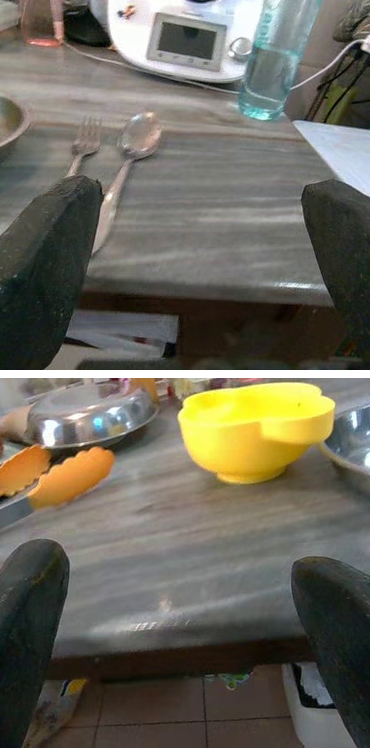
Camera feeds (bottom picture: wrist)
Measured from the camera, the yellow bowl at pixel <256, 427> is 8.9 in away.
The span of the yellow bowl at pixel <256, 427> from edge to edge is 4.1 in.
